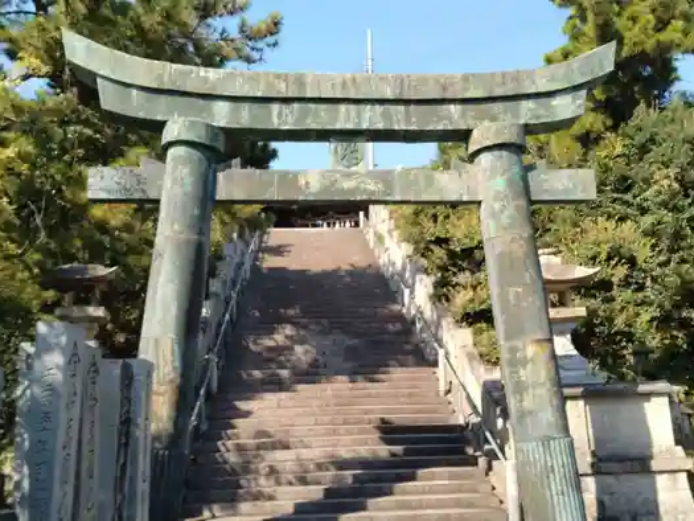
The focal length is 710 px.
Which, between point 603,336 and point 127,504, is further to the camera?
point 603,336

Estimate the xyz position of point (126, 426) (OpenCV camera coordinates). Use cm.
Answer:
(-181, 136, 583)

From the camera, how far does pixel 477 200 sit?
793cm

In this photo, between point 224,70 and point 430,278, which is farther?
point 430,278

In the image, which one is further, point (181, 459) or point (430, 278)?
point (430, 278)

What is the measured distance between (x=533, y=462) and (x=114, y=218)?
7099 millimetres

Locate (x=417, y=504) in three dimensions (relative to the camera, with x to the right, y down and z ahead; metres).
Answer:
(0.82, 2.84, 8.30)

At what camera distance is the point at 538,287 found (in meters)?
7.44

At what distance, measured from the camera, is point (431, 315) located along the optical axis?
41.9 ft

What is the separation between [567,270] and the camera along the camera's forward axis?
31.6 feet

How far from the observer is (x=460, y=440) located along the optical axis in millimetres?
9817

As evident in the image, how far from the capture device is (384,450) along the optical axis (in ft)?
31.1

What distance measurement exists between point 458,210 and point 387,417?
16.6ft

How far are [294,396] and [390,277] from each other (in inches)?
262

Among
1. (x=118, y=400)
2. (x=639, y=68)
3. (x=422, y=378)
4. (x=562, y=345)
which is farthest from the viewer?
(x=639, y=68)

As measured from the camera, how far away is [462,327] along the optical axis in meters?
11.8

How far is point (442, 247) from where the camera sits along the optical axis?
13583 millimetres

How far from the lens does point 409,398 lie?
1107 cm

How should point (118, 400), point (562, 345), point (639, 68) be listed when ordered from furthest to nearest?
1. point (639, 68)
2. point (562, 345)
3. point (118, 400)

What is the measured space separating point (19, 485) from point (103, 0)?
375 inches

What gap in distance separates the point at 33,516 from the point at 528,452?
448 centimetres

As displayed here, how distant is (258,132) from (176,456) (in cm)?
356

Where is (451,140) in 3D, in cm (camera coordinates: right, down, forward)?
(125, -143, 855)
